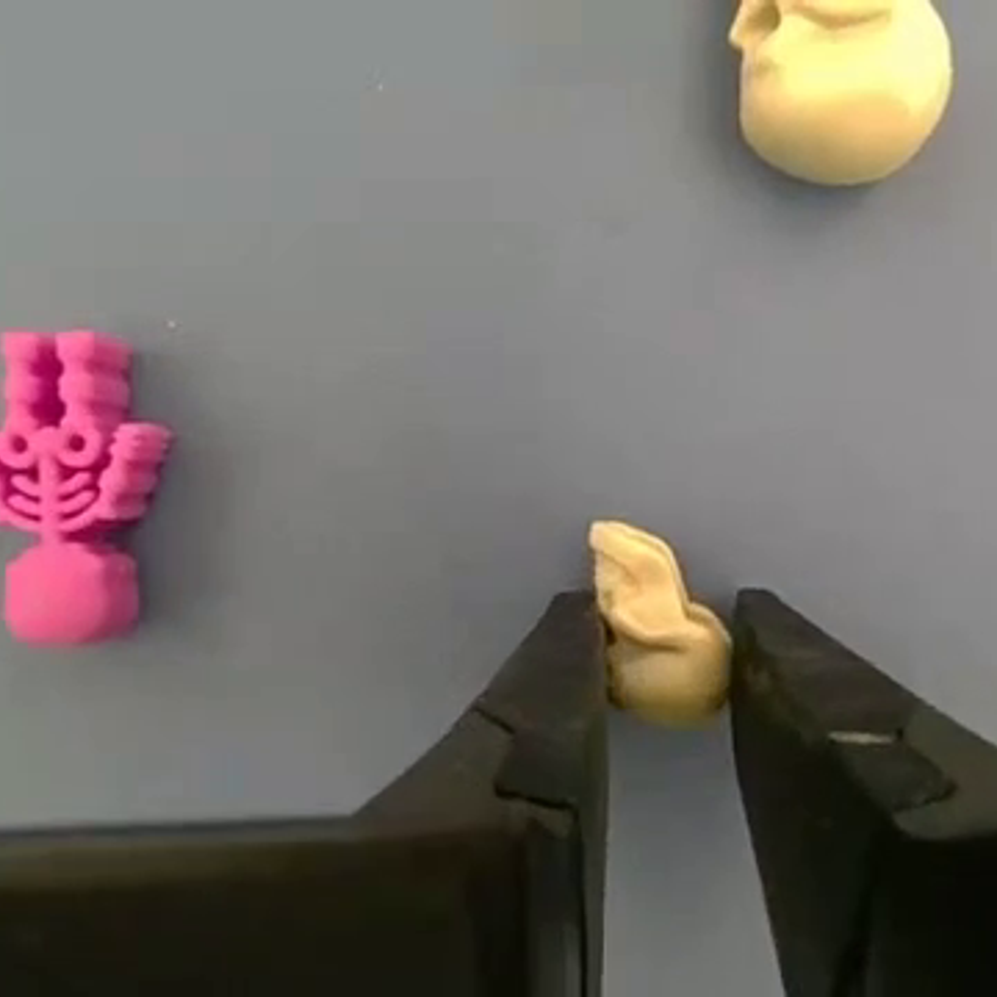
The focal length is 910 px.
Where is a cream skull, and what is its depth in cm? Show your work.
Position in the image: (843, 56)
Edge pixels: (743, 92), (948, 92)
Size in pixels = 948 − 743 = 205 px
Actual size ≈ 2.1 cm
Distance = focal length × actual size / size in pixels = 910 × 2.1 / 205 = 9.3 cm
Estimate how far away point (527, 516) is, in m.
0.11
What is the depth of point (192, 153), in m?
0.10
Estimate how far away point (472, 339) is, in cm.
10.7
